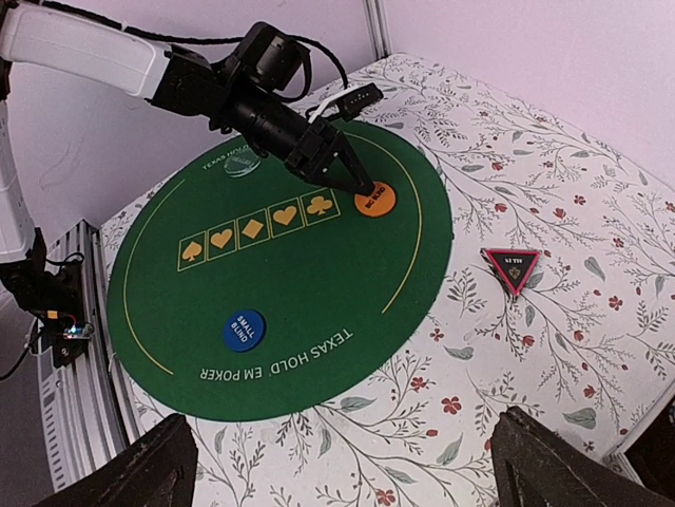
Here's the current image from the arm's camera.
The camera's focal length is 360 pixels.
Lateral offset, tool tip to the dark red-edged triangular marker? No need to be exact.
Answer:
Roughly 17 cm to the right.
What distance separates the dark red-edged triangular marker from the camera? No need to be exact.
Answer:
Around 33 cm.
